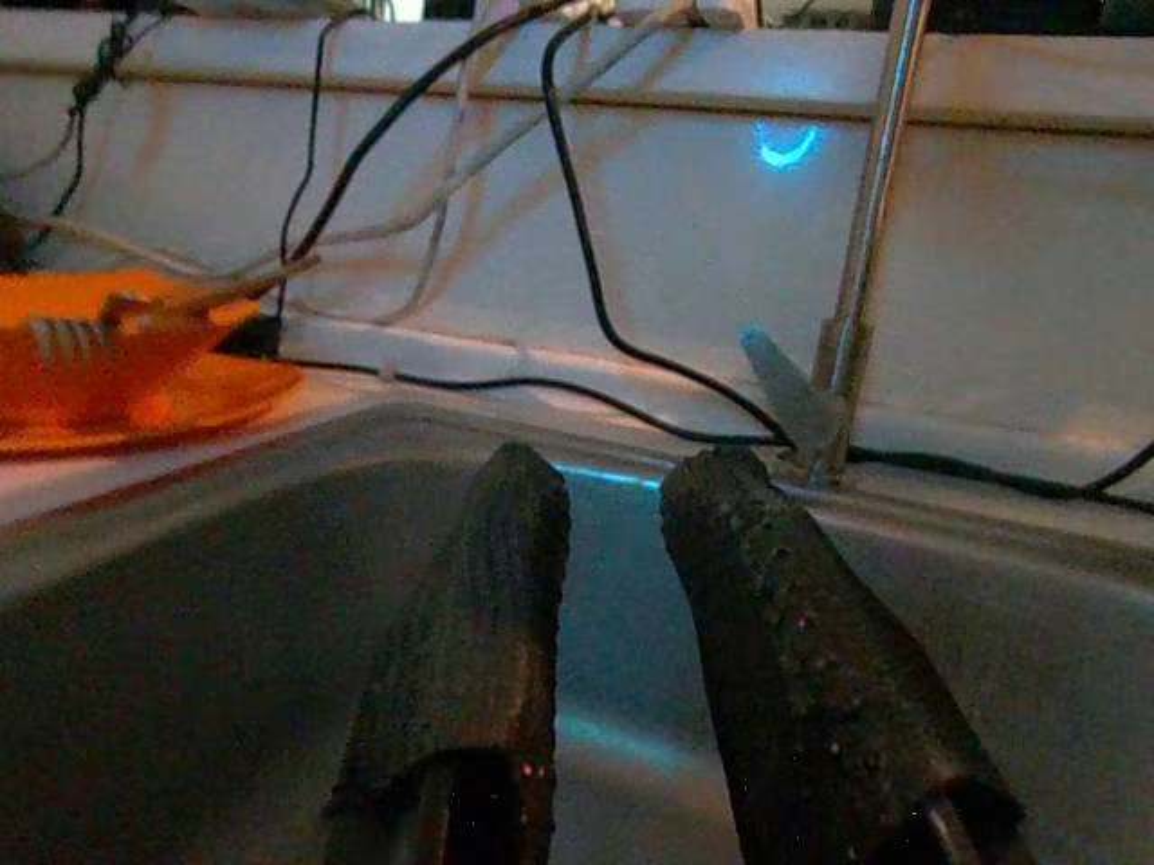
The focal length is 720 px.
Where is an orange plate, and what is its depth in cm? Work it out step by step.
Location: (219, 391)
Opposite edges: (42, 455), (286, 366)
Size in the image = √((286 − 42)² + (455 − 366)²) = 260 px
Actual size ≈ 13.6 cm
Distance from the camera = focal length × actual size ÷ size in the image = 720 × 13.6 ÷ 260 = 37.7 cm
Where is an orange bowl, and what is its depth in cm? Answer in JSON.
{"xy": [101, 388], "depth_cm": 34.0}
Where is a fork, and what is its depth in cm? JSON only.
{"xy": [65, 341], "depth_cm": 28.0}
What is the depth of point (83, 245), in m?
0.591
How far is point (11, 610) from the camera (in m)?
0.221
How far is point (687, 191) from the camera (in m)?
0.425
